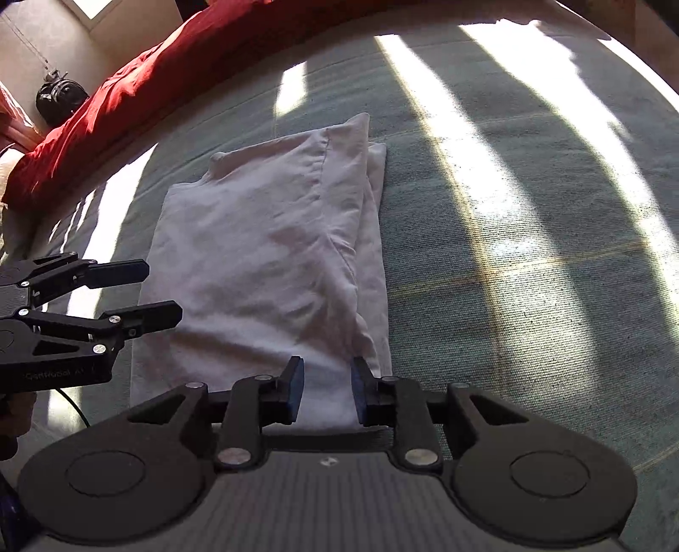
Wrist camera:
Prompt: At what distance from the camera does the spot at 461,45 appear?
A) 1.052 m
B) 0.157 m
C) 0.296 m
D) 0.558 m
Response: C) 0.296 m

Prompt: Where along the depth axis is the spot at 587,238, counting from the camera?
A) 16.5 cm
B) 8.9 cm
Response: A) 16.5 cm

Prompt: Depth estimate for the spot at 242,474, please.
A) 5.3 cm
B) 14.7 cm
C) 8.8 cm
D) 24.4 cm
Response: A) 5.3 cm

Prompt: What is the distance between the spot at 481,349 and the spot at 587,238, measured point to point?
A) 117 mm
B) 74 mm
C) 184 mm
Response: A) 117 mm

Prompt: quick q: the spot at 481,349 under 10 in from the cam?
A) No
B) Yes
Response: B) Yes

